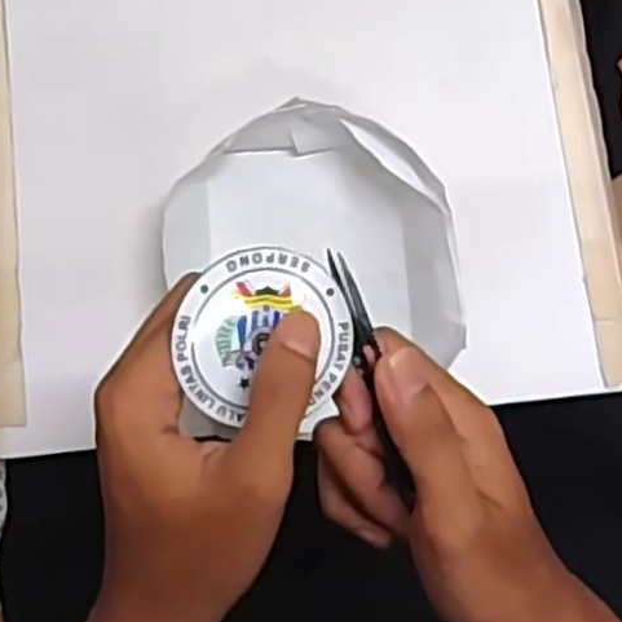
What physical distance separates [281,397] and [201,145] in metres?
0.289

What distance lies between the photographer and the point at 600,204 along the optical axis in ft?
1.918

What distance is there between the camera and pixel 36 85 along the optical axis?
0.575m

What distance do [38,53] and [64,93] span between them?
0.032 meters

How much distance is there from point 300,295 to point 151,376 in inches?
2.41

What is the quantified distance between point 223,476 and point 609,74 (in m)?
0.572

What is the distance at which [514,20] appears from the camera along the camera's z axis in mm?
588

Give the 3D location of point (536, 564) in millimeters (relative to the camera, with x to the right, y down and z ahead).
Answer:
(82, 92, 354)

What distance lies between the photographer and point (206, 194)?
1.866ft

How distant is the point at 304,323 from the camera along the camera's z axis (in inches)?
13.38

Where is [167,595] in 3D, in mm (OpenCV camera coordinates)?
(-52, 100, 341)

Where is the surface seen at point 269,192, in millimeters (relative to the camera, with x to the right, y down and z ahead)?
(-26, -75, 571)

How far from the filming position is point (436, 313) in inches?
20.97

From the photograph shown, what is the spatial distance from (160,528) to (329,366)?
0.083m

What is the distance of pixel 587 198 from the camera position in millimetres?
585

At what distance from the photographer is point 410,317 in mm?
556

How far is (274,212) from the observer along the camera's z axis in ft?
1.872

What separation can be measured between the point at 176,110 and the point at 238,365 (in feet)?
0.933
